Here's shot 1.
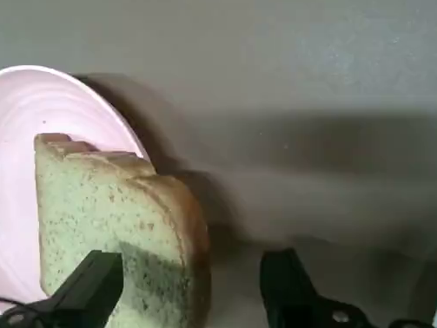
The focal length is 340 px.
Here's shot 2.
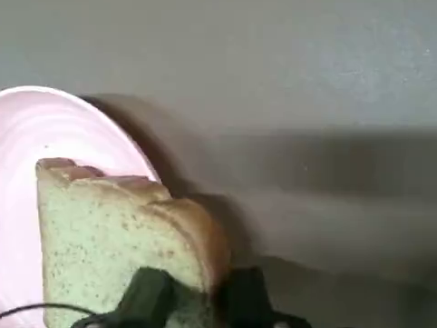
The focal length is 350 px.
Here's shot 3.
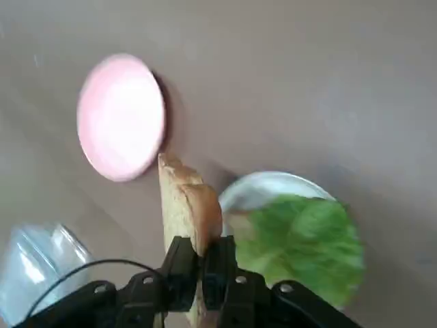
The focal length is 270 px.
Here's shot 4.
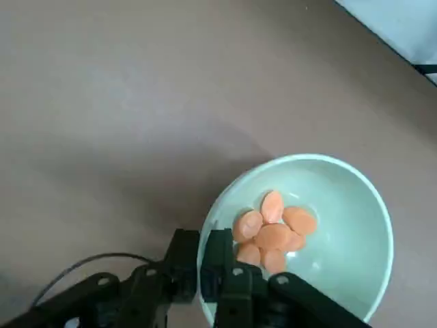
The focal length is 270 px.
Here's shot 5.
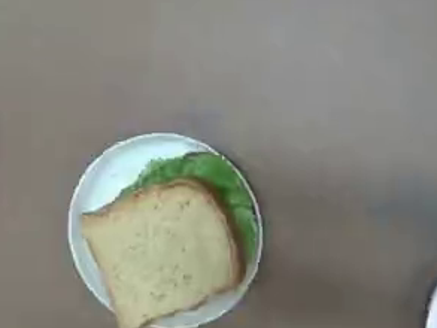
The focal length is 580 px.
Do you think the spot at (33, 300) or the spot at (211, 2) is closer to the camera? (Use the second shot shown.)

Should be the spot at (211, 2).

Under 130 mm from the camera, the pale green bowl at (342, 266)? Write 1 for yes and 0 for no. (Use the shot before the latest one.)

0

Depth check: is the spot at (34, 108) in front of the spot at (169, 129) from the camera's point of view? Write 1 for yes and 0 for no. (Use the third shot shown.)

0

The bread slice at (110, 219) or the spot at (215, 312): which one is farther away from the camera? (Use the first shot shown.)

The spot at (215, 312) is deeper.

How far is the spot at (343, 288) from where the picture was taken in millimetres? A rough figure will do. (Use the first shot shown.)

Maybe 182 mm.

